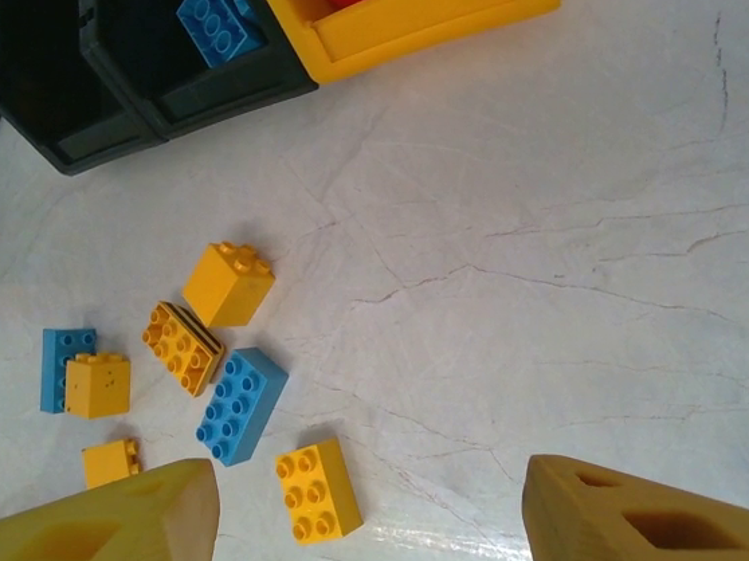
> As a shutter curtain closes across the frame starting from the left, which is hidden last, the small blue brick at [248, 389] or the yellow cube at [95, 379]?
1) the yellow cube
2) the small blue brick
2)
> Would pushing the small blue brick at [248, 389] to the right, as seen from the camera, move it toward the yellow cube at [95, 379]?
1) no
2) yes
1)
> To drag a selection box from the center of the yellow brick at [230, 282] to the center of the small blue brick at [248, 389] in top-origin pixel coordinates, would the y displacement be negative or positive?
1) negative
2) positive
2)
